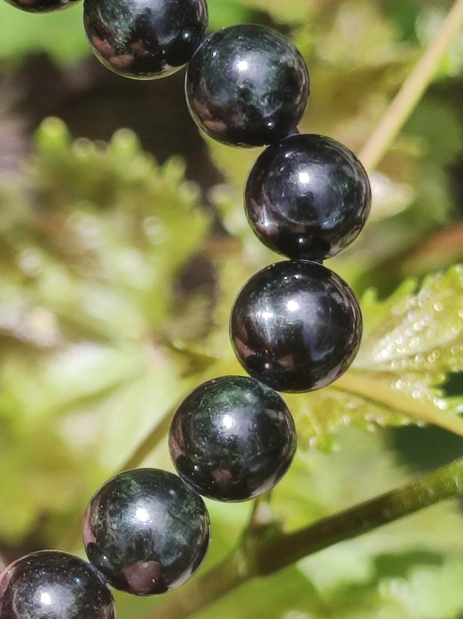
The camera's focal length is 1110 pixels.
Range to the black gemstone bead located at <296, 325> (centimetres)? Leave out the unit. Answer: 8.4
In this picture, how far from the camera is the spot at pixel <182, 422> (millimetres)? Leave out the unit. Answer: 85
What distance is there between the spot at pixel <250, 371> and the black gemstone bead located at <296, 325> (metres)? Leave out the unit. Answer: 0.006
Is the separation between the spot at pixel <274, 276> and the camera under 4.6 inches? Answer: Yep.
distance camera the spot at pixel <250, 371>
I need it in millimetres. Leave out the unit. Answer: 88
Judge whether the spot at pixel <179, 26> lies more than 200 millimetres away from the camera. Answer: Nope.
